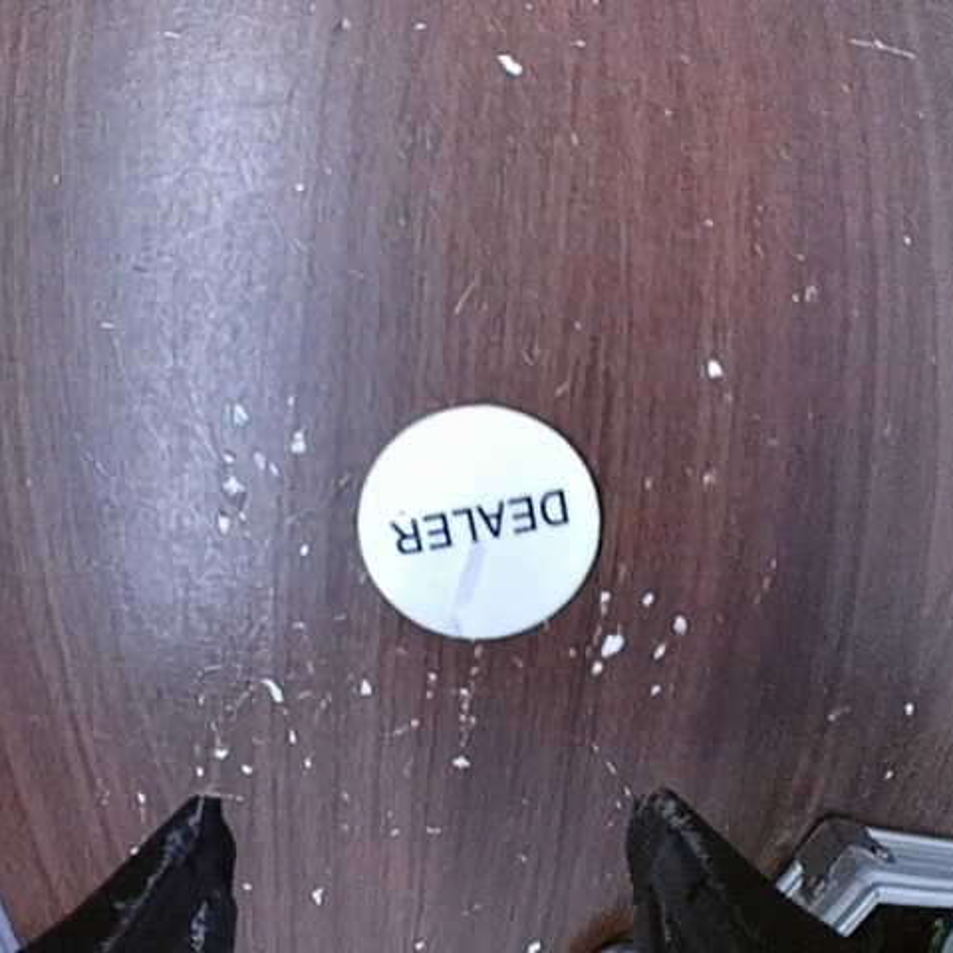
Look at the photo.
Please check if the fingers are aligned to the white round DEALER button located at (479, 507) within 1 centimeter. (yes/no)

No.

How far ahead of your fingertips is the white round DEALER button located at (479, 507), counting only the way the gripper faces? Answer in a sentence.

Measured along the approach axis, the fingertips are short of the white round DEALER button located at (479, 507) by 2 inches.

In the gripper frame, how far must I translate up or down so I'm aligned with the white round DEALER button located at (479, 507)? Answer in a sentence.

For the arm to point straight at the white round DEALER button located at (479, 507), its up/down shift in the gripper frame is 1 inch up.

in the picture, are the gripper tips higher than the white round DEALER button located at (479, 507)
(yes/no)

No.

